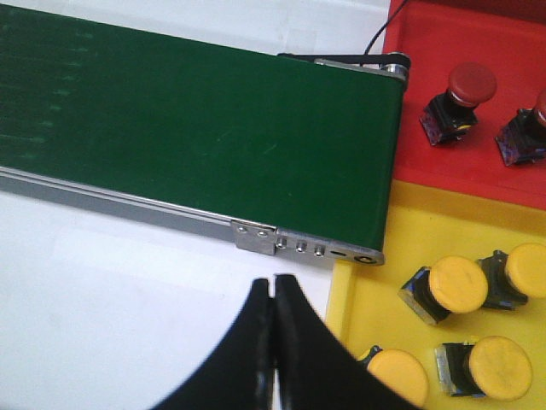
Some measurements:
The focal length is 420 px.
Distance and direction, both horizontal and vertical, from the gripper's aim to the red button at <471, 83>?
a: 15.5 cm to the left and 3.6 cm down b: 15.5 cm to the left and 3.6 cm up c: 15.5 cm to the right and 3.6 cm down d: 15.5 cm to the right and 3.6 cm up
Answer:
d: 15.5 cm to the right and 3.6 cm up
Distance and direction, both horizontal and vertical, from the gripper's aim to the yellow button at <501, 371>?
a: 13.9 cm to the left and 12.2 cm up b: 13.9 cm to the left and 12.2 cm down c: 13.9 cm to the right and 12.2 cm up d: 13.9 cm to the right and 12.2 cm down
Answer:
d: 13.9 cm to the right and 12.2 cm down
